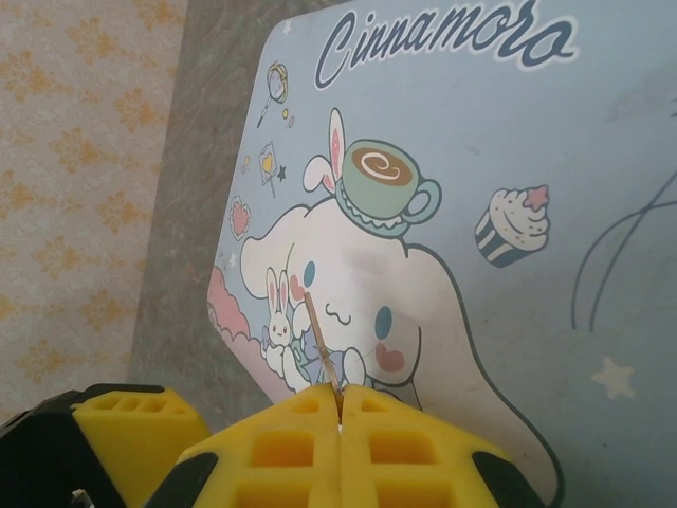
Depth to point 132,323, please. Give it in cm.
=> 61.2
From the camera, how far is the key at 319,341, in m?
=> 0.115
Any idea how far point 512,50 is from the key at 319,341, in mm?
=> 83
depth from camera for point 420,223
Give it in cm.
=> 9.2
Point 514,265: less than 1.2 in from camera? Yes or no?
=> No
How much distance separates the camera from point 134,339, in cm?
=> 55.2
